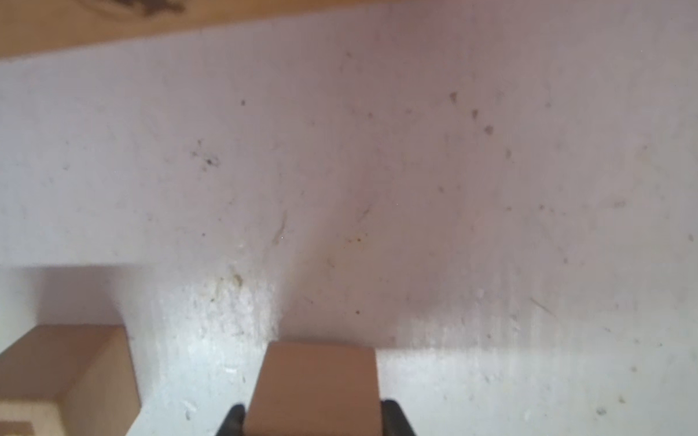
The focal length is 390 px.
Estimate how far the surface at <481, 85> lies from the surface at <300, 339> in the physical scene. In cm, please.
8.0 cm
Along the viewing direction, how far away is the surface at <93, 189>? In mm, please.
102 mm
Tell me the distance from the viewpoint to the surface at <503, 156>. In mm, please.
99 mm
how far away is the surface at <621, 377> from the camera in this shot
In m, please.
0.117 m
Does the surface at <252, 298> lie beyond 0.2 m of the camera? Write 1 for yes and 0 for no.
0
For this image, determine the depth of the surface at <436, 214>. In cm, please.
10.3 cm
